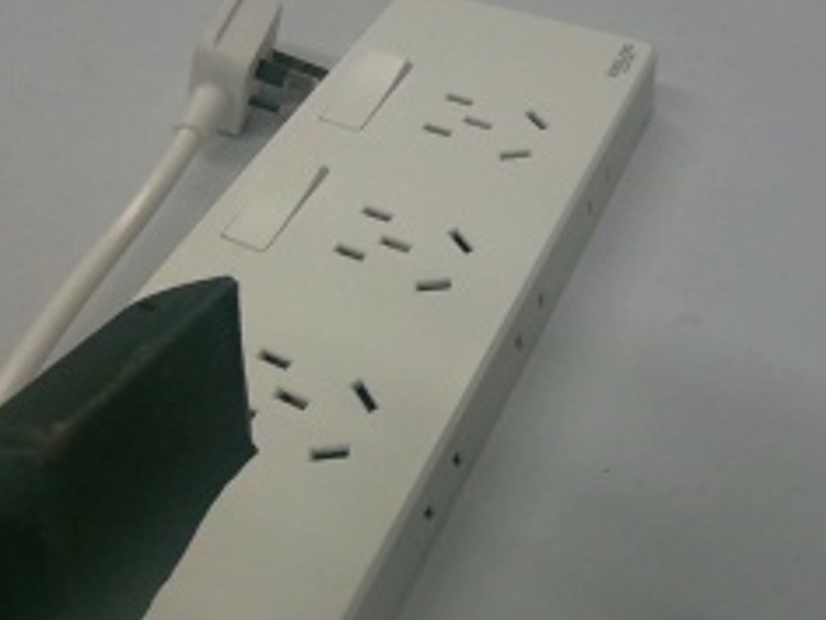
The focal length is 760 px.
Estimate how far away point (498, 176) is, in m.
0.193
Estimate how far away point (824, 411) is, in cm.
17.7
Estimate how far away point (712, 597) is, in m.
0.155
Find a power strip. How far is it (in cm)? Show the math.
Location: (400, 225)
Edge pixels: (173, 256), (491, 419)
Span in the image = sqrt((491 - 173)^2 + (419 - 256)^2) = 357 px
Real span: about 8.7 cm
Depth = focal length * real span / span in the image = 760 * 8.7 / 357 = 18.5 cm
